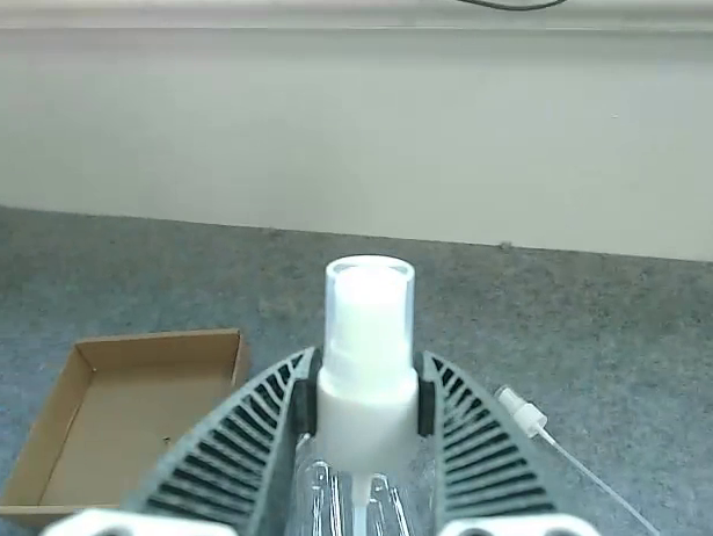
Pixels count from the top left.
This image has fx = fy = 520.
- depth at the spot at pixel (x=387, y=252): 57.8 centimetres.
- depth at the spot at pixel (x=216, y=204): 62.1 centimetres.
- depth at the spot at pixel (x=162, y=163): 59.5 centimetres.
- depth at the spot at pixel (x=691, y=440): 39.3 centimetres.
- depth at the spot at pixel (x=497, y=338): 48.1 centimetres.
